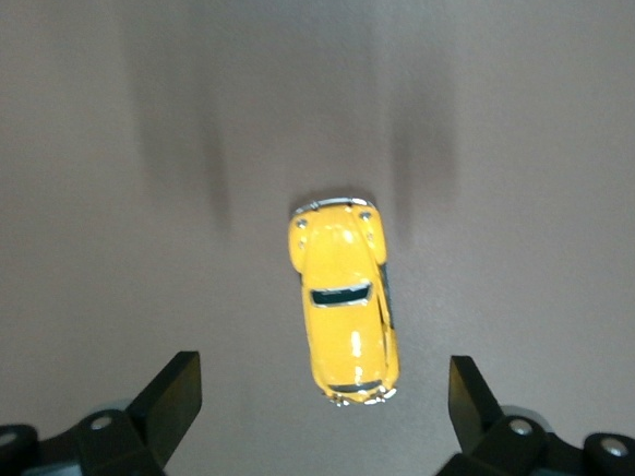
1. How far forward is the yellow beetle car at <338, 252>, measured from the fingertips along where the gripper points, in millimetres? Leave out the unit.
37
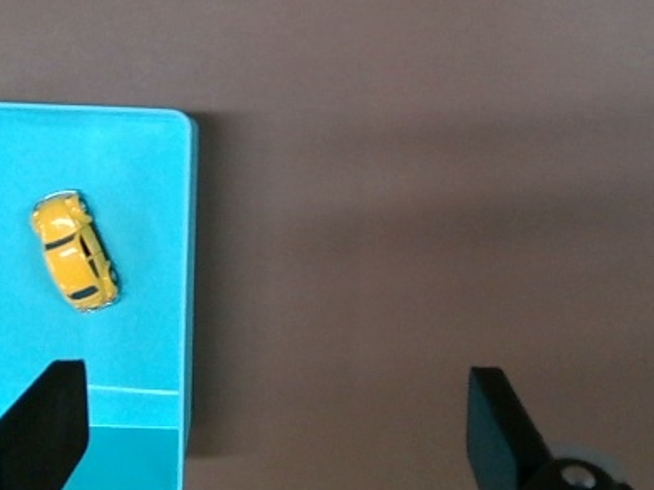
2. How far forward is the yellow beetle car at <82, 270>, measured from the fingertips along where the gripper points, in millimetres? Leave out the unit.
395
